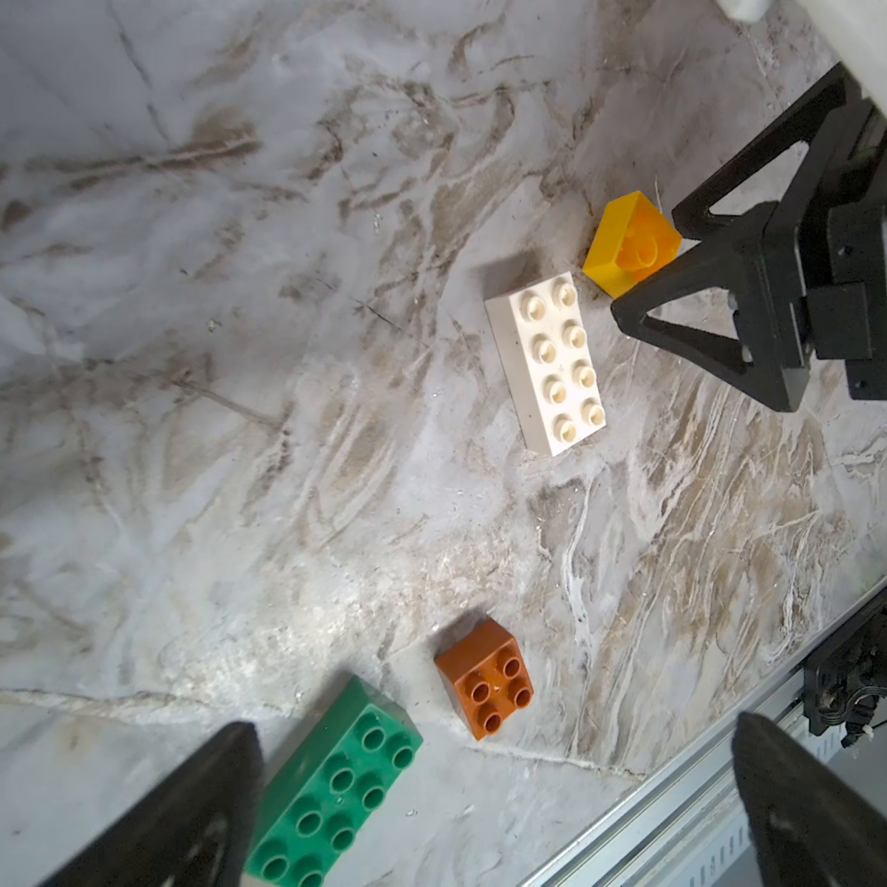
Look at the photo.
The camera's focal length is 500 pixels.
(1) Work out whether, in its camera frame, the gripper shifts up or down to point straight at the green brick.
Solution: down
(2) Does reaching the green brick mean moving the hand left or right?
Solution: left
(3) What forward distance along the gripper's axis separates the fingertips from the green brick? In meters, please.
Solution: 0.048m
